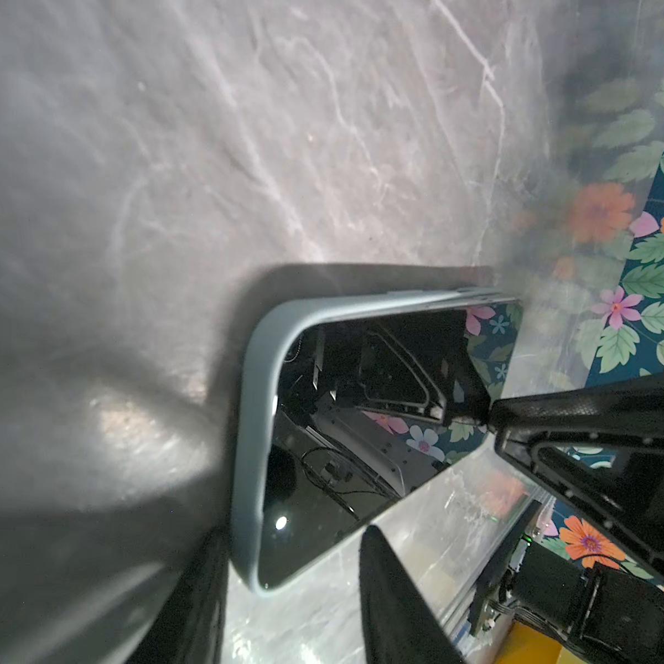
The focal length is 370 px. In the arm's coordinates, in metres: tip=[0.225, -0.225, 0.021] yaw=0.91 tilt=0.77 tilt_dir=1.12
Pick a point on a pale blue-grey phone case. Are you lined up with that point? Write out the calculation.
Pale blue-grey phone case: at (246, 430)
Spot straight below the gripper: (293, 550)
Error right in the picture ~ -0.007 m
Error up in the picture ~ 0.031 m
Picture right, in the arm's axes = (cos(yaw), sin(yaw)) = (cos(0.91), sin(0.91)) = (0.614, 0.790)
Picture up, in the arm's axes = (-sin(yaw), cos(yaw)) = (-0.790, 0.614)
Move = error right * picture right + error up * picture up = -0.007 * (0.614, 0.790) + 0.031 * (-0.790, 0.614) = (-0.029, 0.014) m
New position = tip + move = (0.225, -0.225) + (-0.029, 0.014) = (0.196, -0.211) m
Distance to move = sqrt((-0.029)**2 + 0.014**2) = 0.032 m
Lined up (within 0.02 m)? 0.032 >= 0.02, so no
